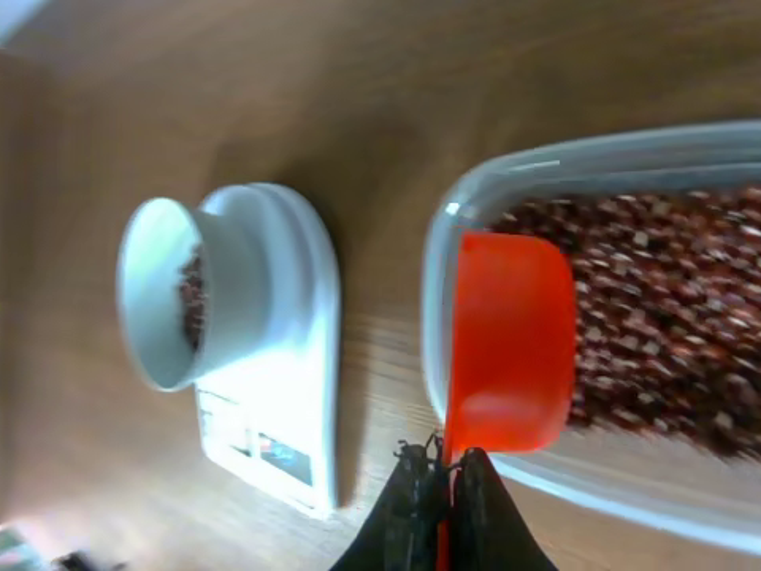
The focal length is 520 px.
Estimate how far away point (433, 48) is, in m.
0.297
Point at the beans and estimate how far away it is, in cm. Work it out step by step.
Location: (730, 318)
Endpoints: (673, 434), (704, 190)
Size in pixels = sqrt((704 - 673)^2 + (434 - 190)^2) = 246 px
Physical size: about 8.6 cm
Distance = focal length * physical size / size in pixels = 520 * 8.6 / 246 = 18.2 cm
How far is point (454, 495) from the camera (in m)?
0.074
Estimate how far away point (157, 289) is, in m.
0.365
